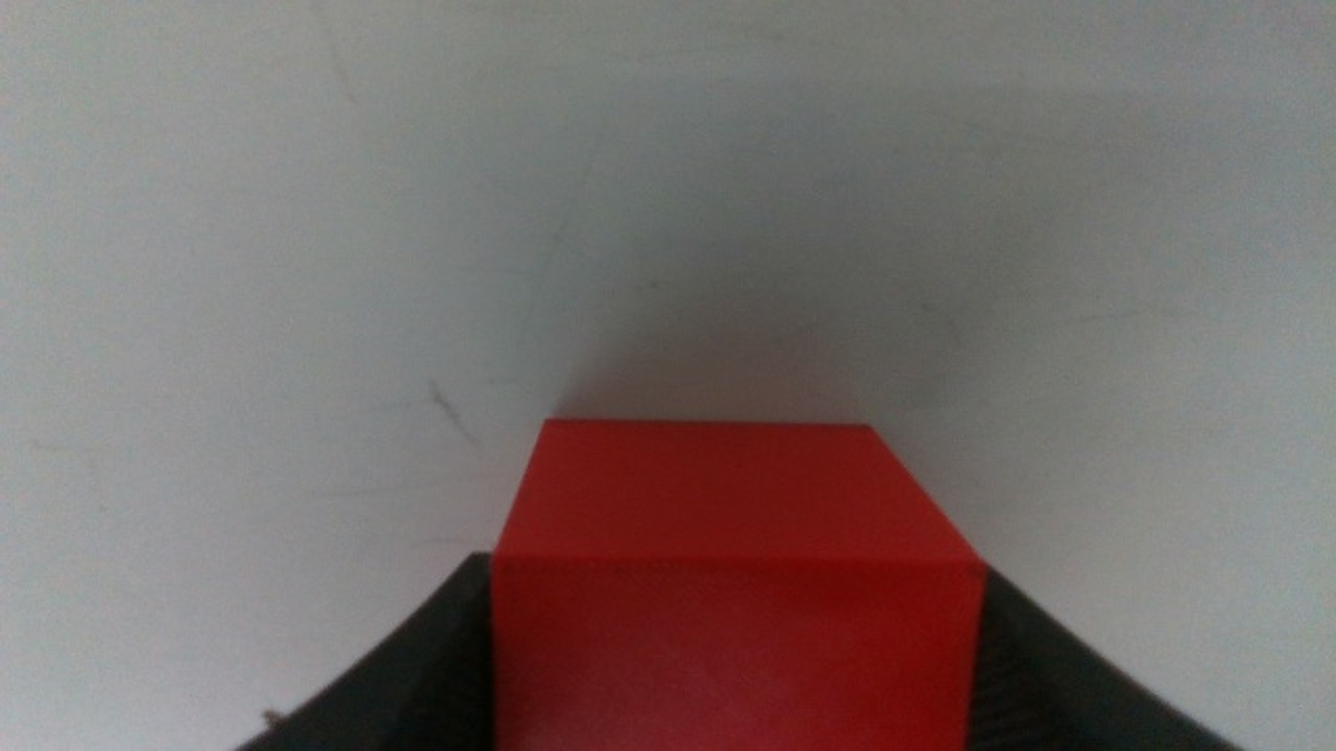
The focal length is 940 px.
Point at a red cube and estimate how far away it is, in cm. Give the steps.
Pixel: (740, 572)
Opposite edges: (493, 585), (982, 585)
Size in the image = 982 - 493 = 489 px
Physical size: about 4.8 cm
Depth = focal length * physical size / size in the image = 940 * 4.8 / 489 = 9.2 cm
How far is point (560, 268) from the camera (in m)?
0.135
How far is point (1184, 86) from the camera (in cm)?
13.4
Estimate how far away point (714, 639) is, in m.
0.091
